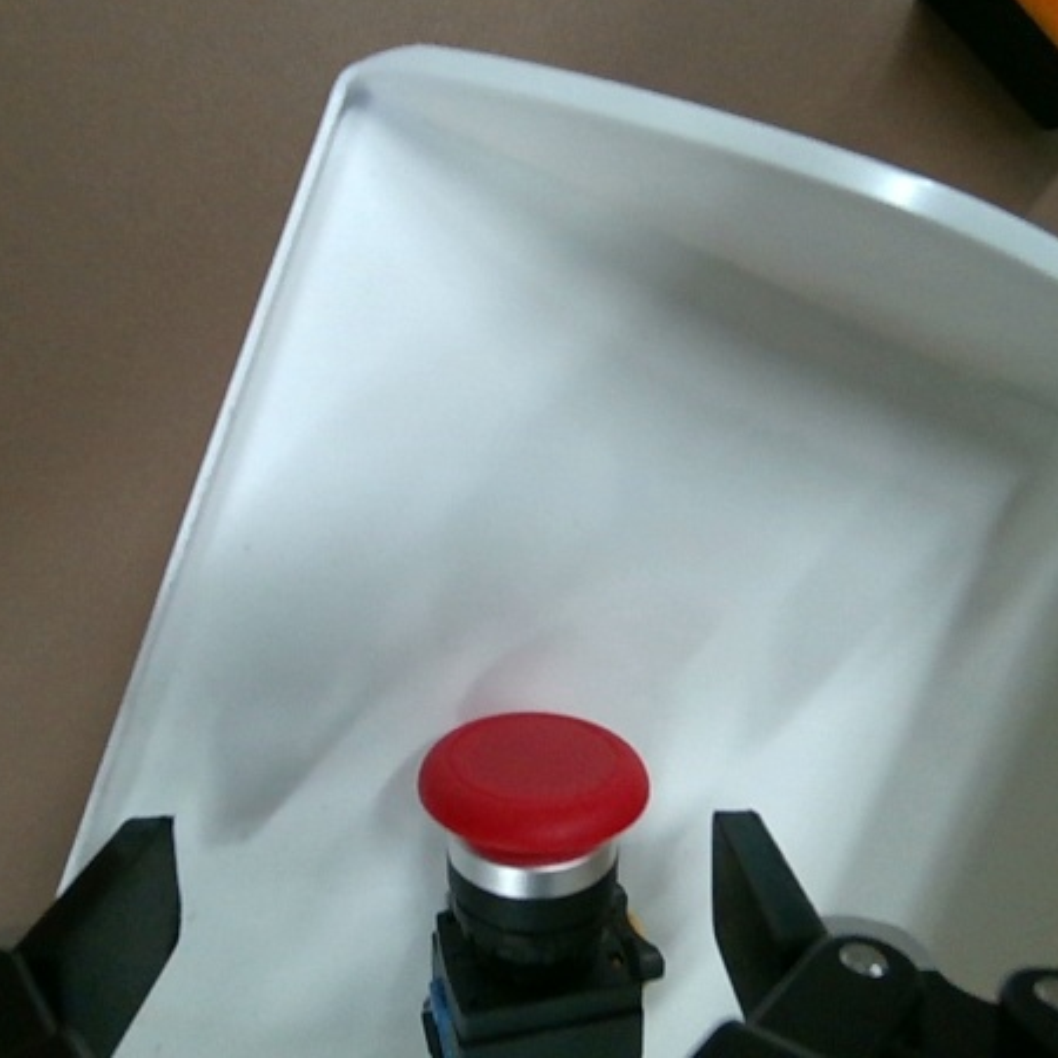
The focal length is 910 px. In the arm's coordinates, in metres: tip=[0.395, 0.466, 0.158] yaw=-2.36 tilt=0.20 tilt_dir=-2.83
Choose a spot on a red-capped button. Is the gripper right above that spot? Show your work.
Red-capped button: pixel (534, 784)
Going straight down, the gripper lands at: (443, 828)
Error right in the picture ≈ 0.014 m
Error up in the picture ≈ 0.014 m
Picture right, in the arm's axes = (cos(yaw), sin(yaw)) = (cos(-2.36), sin(-2.36)) = (-0.710, -0.704)
Picture up, in the arm's axes = (-sin(yaw), cos(yaw)) = (0.704, -0.710)
Move = error right · picture right + error up · picture up = 0.014 · (-0.710, -0.704) + 0.014 · (0.704, -0.710) = (0.000, -0.020) m
Target = tip + move = (0.395, 0.466) + (0.000, -0.020) = (0.395, 0.446) m
Length of the move = √(0.000² + (-0.020)²) = 0.02000 m
Lined up (within 0.02 m)? 0.02000 ≥ 0.02, so no
